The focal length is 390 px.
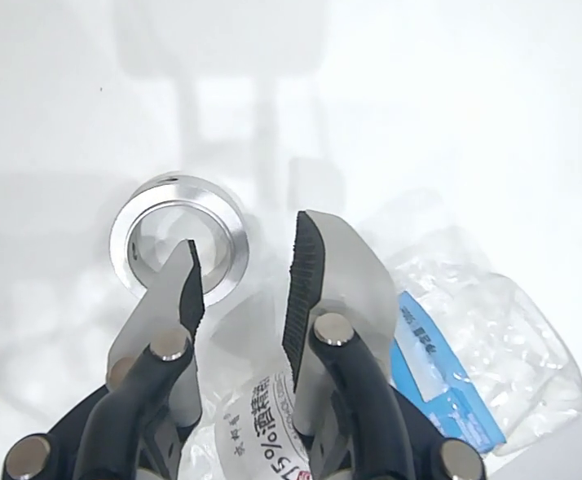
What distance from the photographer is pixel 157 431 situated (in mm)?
75

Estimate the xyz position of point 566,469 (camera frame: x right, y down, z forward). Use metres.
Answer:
(0.838, 0.709, 1.245)

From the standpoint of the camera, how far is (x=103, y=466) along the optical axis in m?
0.061

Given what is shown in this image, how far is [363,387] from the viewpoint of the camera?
0.074 meters

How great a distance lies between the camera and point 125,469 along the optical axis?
0.062 meters

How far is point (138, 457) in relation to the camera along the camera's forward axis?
66 millimetres

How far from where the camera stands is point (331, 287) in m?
0.094

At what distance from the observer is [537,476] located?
122.6cm

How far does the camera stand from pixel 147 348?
0.083 meters
